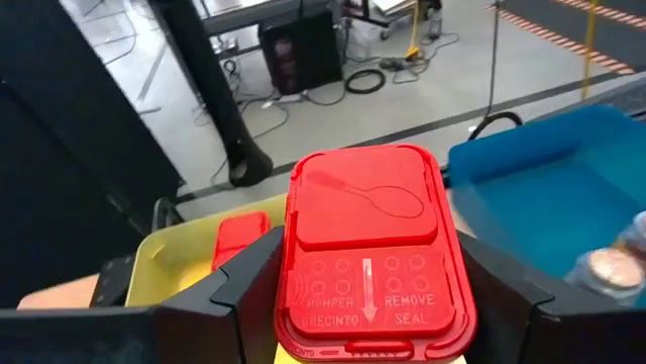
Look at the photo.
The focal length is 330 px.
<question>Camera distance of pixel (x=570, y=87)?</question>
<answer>1.91 metres</answer>
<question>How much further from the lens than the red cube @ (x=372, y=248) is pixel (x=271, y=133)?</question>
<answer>1.94 metres</answer>
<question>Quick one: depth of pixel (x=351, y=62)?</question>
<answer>2.60 metres</answer>
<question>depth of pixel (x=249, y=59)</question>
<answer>2.88 metres</answer>
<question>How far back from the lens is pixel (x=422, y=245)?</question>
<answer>0.08 metres</answer>
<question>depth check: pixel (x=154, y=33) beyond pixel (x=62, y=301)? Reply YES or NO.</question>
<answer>YES</answer>
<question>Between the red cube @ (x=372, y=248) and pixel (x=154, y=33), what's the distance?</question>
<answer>4.56 metres</answer>
